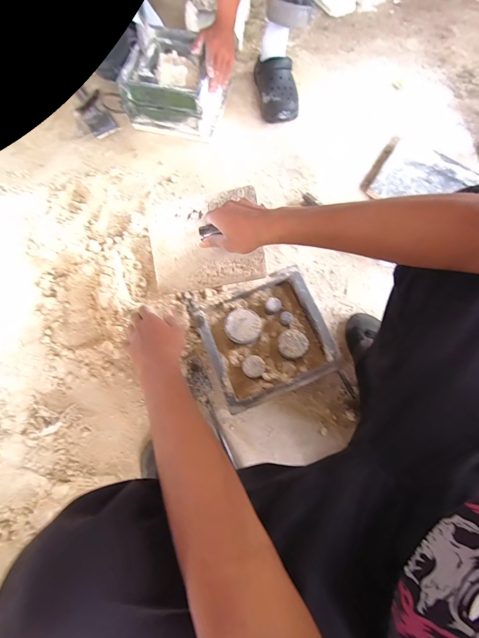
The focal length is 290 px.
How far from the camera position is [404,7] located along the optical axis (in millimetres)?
1004

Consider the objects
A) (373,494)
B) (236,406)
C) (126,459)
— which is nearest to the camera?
(373,494)

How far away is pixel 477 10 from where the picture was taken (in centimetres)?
101.3

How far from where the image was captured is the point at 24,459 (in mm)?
592

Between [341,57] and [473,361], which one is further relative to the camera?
[341,57]

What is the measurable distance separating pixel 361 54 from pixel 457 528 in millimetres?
1252

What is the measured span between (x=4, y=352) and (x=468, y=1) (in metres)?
1.833

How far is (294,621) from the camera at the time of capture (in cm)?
17.5

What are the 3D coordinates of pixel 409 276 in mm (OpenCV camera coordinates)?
(225, -56, 381)

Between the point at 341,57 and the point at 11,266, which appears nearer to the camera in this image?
the point at 11,266

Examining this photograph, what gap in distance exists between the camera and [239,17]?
0.889 metres

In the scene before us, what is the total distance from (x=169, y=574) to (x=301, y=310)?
49.9 centimetres

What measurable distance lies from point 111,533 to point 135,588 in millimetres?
39

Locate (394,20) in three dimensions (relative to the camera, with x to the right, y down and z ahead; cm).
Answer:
(52.0, -99.8, 96.3)

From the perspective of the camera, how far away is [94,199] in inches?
31.74

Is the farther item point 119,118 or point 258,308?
point 119,118

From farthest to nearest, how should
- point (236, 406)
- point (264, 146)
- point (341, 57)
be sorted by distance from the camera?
point (341, 57), point (264, 146), point (236, 406)

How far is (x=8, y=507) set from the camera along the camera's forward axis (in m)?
0.588

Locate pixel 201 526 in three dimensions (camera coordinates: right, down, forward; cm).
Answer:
(-2.8, 15.4, 21.4)

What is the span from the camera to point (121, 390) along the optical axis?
2.226 ft

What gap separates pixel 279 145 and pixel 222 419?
0.776m

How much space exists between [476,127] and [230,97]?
0.750 meters

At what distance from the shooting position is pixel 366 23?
97.0 cm
